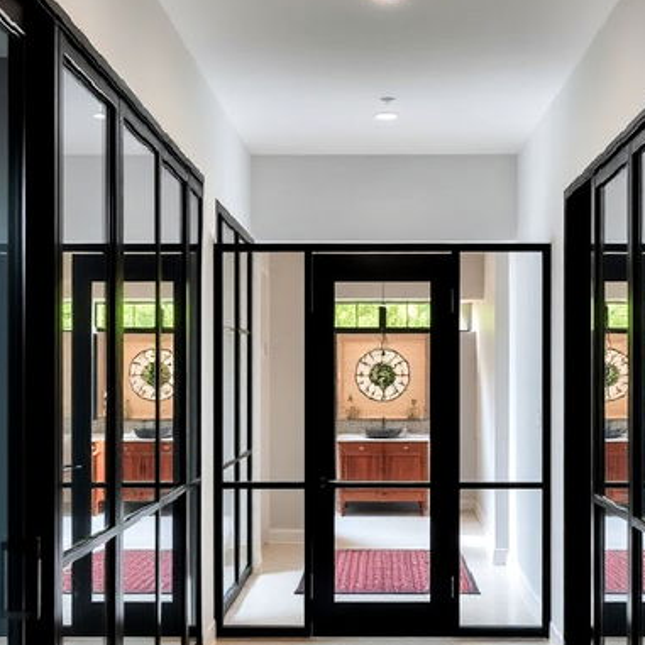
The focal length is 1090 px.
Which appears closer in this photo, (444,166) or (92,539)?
(92,539)

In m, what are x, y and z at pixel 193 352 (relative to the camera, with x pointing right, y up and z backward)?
(-0.56, -0.14, -4.80)

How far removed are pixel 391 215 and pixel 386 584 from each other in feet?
7.99

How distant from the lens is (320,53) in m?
4.81

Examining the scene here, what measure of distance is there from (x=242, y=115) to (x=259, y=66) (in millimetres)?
945

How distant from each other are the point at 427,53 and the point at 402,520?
2315 mm

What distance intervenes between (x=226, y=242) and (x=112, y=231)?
99.2 inches

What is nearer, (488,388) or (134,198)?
(134,198)

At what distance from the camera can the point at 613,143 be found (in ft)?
12.9

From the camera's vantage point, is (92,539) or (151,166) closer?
(92,539)

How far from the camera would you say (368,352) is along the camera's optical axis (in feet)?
18.5

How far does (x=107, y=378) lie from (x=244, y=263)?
8.26 ft

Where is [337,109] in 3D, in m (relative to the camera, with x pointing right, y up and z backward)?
(0.08, 1.11, -5.81)

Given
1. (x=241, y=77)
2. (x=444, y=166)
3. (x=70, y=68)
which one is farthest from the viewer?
(x=444, y=166)

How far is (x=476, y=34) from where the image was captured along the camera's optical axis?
14.9 feet

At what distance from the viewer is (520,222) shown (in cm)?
669

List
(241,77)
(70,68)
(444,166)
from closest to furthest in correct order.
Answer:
(70,68)
(241,77)
(444,166)

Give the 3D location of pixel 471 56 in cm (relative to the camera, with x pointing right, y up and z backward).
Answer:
(65, 116, -483)

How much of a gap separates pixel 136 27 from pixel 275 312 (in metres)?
2.24

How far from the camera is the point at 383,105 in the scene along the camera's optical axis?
5702mm

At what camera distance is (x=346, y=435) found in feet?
18.3

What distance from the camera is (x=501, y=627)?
18.1ft

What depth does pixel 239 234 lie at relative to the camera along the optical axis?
618 cm
